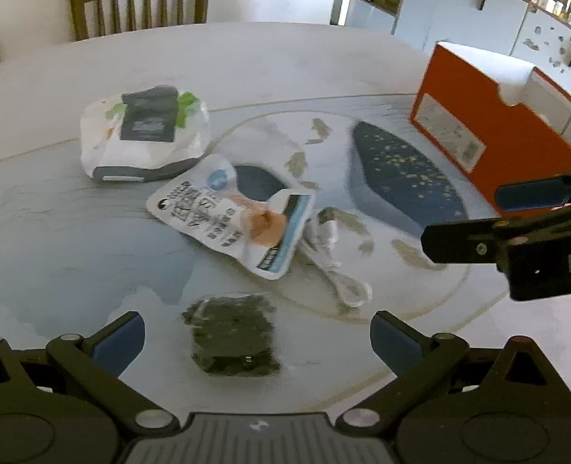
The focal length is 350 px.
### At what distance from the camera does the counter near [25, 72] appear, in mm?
That's 368 millimetres.

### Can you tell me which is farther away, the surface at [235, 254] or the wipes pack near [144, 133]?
The farther one is the wipes pack near [144, 133].

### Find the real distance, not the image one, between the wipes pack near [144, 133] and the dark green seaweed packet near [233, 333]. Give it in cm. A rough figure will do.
Estimated: 18 centimetres.

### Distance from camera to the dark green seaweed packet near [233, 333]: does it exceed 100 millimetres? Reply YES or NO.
YES

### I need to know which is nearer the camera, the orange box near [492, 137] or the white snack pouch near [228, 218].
The white snack pouch.

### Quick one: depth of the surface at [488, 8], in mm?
Its depth is about 1582 millimetres.

